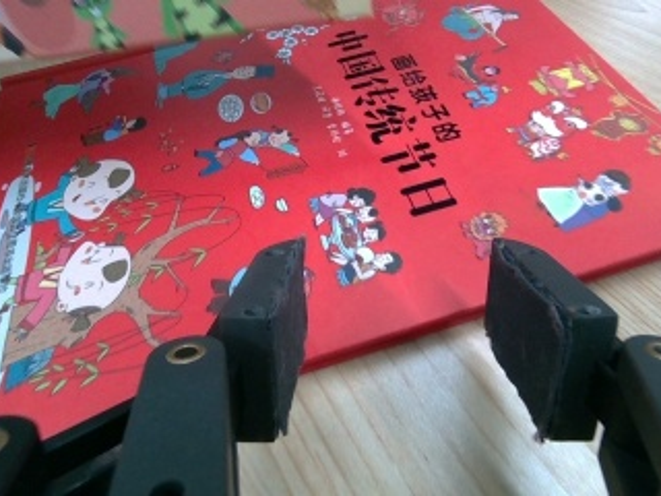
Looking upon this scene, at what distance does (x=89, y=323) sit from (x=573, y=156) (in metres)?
0.159

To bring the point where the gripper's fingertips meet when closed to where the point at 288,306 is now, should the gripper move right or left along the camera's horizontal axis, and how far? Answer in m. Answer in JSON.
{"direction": "left", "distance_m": 0.024}

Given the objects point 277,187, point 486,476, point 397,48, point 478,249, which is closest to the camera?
point 486,476

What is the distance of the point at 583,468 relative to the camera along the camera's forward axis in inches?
4.05

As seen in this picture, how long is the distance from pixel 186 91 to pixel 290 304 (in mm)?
141

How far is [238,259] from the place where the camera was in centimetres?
13.9

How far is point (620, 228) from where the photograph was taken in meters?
0.126

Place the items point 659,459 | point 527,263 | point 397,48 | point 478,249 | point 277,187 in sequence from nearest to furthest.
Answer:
point 659,459 → point 527,263 → point 478,249 → point 277,187 → point 397,48

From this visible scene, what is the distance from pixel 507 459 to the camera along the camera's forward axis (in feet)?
0.350

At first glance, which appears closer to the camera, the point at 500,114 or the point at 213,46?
the point at 500,114

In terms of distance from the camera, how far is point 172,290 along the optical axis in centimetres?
13.5

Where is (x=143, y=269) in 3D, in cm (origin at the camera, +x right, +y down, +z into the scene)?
(-5.7, 0.7, 14.1)

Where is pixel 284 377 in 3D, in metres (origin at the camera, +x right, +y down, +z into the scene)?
(-0.008, 0.022, 0.078)

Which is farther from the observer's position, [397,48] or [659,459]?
[397,48]

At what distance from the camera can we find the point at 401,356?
0.125 meters

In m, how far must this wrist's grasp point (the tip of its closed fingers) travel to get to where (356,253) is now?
0.025

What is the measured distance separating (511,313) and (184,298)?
91mm

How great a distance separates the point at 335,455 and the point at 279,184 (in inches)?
3.38

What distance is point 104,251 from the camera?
0.147m

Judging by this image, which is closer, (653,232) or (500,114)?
(653,232)

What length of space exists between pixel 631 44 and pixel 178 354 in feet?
0.732

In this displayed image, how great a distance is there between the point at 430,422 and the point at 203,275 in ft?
0.252

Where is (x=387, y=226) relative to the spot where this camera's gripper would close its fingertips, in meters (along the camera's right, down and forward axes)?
(0.001, -0.013, 0.026)

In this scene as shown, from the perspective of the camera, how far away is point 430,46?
7.37 inches

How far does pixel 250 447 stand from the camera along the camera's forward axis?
0.118m

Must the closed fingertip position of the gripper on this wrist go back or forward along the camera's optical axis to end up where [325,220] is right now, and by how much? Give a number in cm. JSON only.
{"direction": "forward", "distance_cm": 3.1}

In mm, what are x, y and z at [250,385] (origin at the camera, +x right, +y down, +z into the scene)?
(-13, 22, 73)
